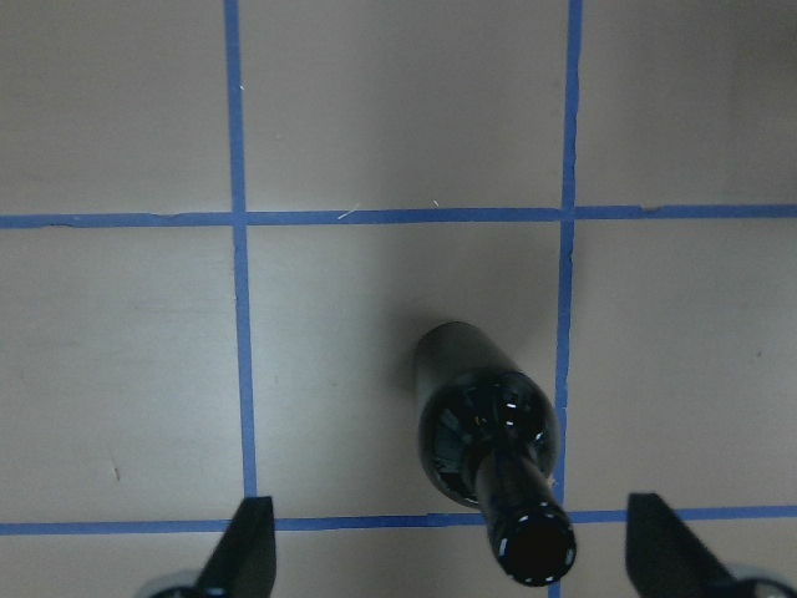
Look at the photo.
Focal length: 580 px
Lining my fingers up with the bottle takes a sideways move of 1 inch to the right.
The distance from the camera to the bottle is 10 inches.
